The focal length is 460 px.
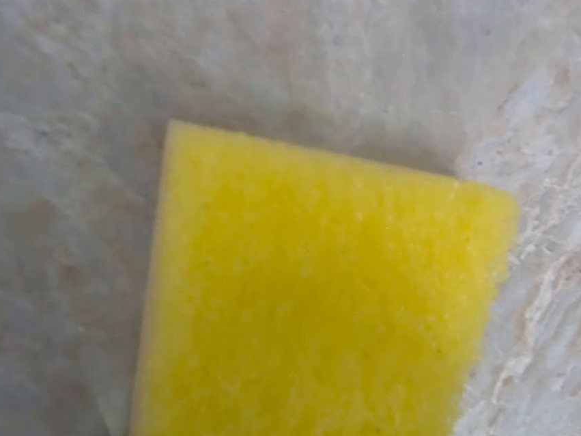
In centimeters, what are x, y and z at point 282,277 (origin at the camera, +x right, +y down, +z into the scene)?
(-0.1, 1.0, 8.0)

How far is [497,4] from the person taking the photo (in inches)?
3.97

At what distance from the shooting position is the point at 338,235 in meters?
0.08

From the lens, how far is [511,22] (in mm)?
103

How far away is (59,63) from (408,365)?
0.269 ft

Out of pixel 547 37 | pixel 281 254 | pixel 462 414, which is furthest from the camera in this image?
pixel 462 414

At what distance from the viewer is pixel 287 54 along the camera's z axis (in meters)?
0.09

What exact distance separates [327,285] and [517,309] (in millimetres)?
74

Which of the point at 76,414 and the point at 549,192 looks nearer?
the point at 76,414

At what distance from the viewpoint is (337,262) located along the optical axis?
0.08 meters

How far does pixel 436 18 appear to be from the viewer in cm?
9.7

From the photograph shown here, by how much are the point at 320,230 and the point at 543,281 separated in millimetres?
84

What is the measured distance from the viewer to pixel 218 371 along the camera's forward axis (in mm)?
81

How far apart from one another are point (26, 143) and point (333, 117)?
56 mm

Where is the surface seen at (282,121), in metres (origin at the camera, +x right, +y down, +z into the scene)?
(-0.001, -0.018, 0.092)

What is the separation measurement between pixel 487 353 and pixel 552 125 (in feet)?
0.20

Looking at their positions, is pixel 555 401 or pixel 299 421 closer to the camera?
pixel 299 421

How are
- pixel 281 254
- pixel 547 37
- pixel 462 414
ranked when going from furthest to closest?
pixel 462 414 > pixel 547 37 > pixel 281 254

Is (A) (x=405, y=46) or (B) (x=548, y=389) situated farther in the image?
(B) (x=548, y=389)

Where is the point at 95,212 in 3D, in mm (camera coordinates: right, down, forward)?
(-35, -1, 86)

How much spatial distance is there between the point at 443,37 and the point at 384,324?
6.0 centimetres

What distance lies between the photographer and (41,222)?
0.275 ft

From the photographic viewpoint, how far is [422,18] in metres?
0.10
